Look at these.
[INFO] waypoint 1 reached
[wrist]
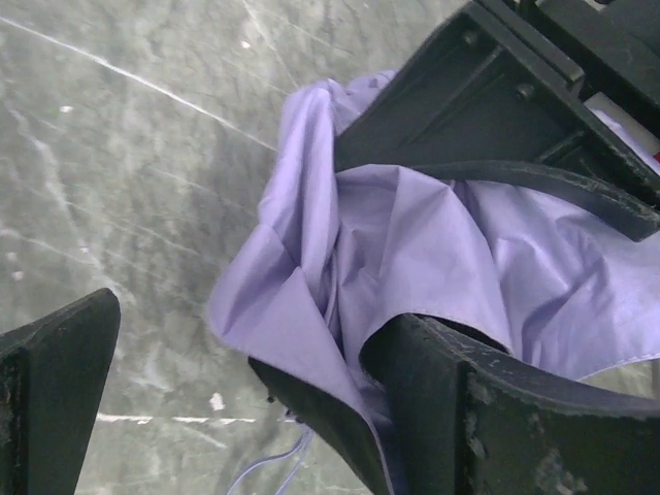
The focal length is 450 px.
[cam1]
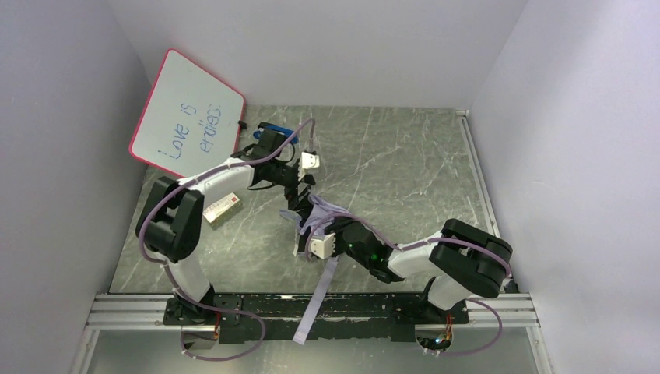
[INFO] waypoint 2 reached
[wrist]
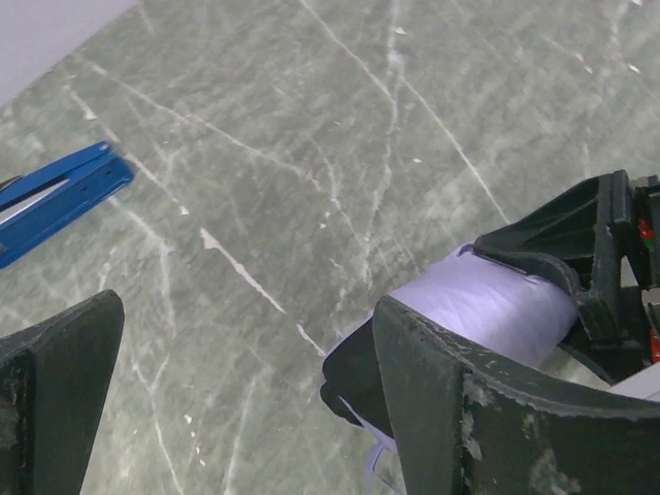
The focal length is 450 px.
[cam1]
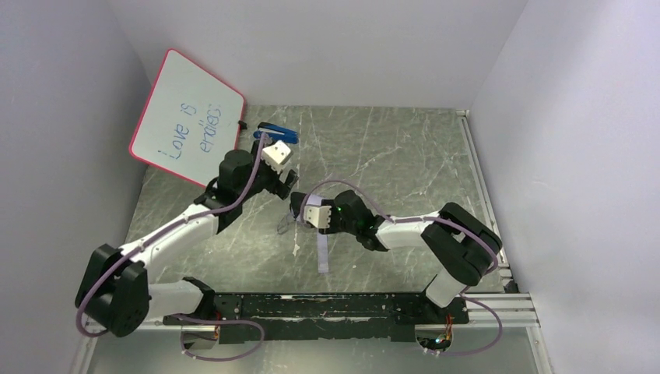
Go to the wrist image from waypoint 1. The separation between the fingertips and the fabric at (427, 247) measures 6 cm.
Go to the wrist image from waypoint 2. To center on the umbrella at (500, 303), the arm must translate right.
